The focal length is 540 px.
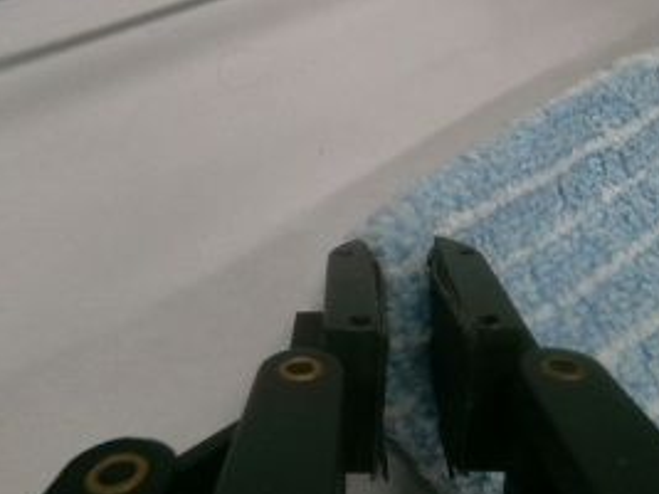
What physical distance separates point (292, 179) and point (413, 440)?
66 millimetres

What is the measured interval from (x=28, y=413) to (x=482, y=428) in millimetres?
77

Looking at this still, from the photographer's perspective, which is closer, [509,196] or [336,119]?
[509,196]

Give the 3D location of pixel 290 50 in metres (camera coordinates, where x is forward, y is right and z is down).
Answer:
(0.145, -0.010, -0.053)

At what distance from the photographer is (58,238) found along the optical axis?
109 mm

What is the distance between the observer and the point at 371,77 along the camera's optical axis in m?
0.147

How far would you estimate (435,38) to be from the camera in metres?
0.160

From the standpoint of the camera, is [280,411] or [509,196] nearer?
[280,411]

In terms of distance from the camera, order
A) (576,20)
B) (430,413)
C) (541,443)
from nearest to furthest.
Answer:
(541,443)
(430,413)
(576,20)

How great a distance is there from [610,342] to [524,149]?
1.76 inches

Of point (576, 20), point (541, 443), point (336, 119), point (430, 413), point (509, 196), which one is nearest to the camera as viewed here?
point (541, 443)

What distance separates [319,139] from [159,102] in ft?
0.128

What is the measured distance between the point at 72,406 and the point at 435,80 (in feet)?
0.398

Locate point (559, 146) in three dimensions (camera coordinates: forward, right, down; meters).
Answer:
(0.121, 0.052, -0.023)

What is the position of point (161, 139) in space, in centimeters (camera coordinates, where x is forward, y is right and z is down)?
(12.4, -3.8, -2.5)

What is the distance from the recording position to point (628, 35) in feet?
0.601

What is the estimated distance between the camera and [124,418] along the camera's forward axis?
0.318 ft

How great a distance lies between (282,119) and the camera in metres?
0.134

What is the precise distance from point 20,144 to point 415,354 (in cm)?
9.3

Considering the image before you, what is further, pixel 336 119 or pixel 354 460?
pixel 336 119

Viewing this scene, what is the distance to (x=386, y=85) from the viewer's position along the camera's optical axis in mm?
147

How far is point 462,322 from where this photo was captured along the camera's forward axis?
0.076 meters

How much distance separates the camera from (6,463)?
0.090 m
